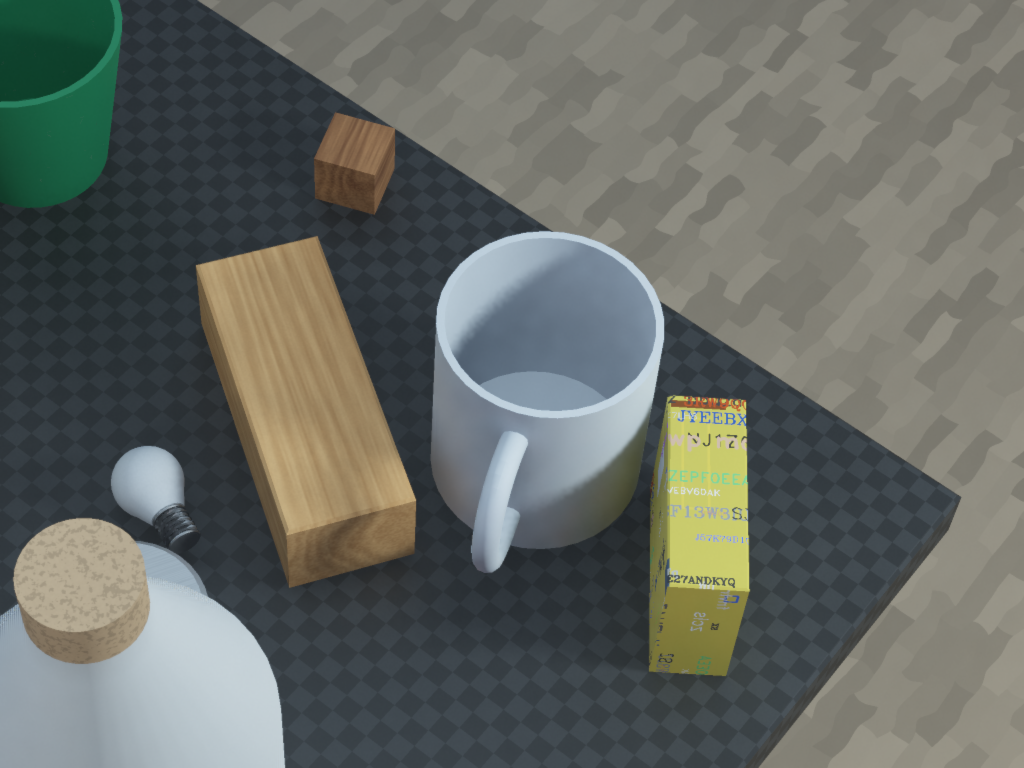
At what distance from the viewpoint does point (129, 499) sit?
2.942 ft

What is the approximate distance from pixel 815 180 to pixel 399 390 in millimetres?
1114

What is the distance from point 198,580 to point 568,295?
213 mm

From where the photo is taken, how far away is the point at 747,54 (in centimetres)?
208.8

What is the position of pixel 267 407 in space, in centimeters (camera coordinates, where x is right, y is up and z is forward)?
(-9.2, -0.9, 89.7)

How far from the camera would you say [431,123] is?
202.6cm

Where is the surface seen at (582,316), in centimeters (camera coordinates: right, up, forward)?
(2.7, 2.6, 92.0)

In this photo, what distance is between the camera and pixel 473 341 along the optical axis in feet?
3.026

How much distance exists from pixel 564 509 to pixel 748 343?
1038mm

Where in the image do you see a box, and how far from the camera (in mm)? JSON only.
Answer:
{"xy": [698, 536], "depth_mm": 846}

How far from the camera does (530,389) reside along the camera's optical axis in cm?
95.3

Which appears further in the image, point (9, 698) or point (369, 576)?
point (369, 576)

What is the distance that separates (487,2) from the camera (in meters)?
2.107

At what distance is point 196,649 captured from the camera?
1.919 ft

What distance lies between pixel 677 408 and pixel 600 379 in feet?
0.247

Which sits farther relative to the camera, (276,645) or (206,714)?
(276,645)

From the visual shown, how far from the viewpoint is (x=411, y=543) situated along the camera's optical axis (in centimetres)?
90.4
